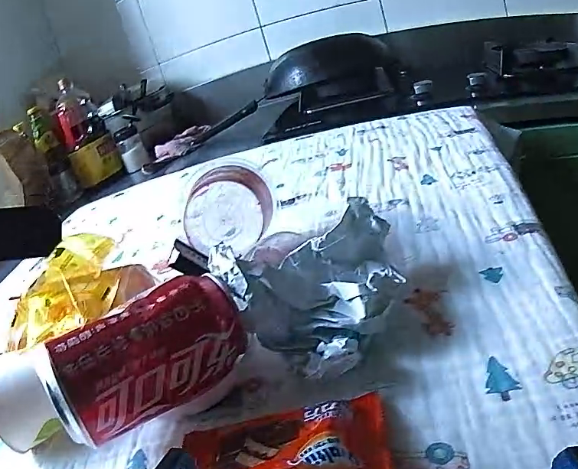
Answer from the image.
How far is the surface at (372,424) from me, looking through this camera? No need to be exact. 21 cm
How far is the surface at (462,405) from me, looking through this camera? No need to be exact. 21 cm
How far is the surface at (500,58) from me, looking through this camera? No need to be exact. 89 cm
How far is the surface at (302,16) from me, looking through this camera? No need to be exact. 122 cm
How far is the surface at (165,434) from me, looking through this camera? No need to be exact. 26 cm
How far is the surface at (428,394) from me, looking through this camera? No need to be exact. 23 cm
